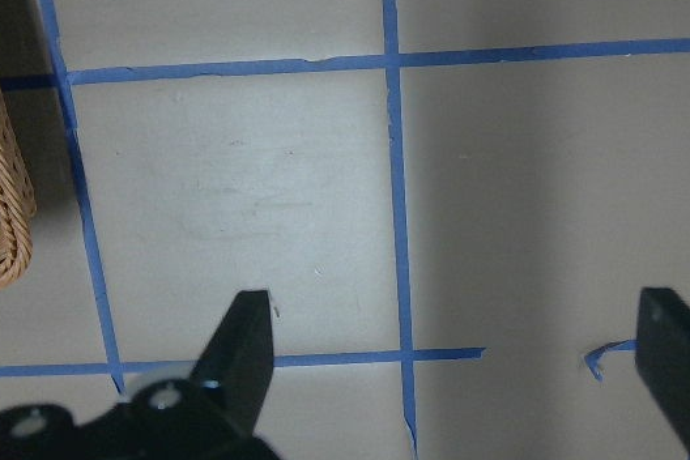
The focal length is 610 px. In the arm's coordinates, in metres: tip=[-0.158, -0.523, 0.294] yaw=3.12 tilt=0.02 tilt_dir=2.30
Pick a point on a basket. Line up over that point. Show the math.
Basket: pixel (8, 197)
Spot straight below the gripper: (427, 120)
Offset right in the picture ≈ -0.274 m
Offset up in the picture ≈ -0.037 m
Picture right, in the arm's axes = (cos(yaw), sin(yaw)) = (cos(3.12), sin(3.12)) = (-1.000, 0.022)
Picture up, in the arm's axes = (-sin(yaw), cos(yaw)) = (-0.022, -1.000)
Move = offset right * picture right + offset up * picture up = -0.274 * (-1.000, 0.022) + (-0.037) * (-0.022, -1.000) = (0.275, 0.031) m
Goal = tip + move = (-0.158, -0.523) + (0.275, 0.031) = (0.117, -0.492) m
Length of the move = sqrt(0.275^2 + 0.031^2) = 0.277 m
Lined up to begin with (within 0.02 m)? 0.277 >= 0.02, so no
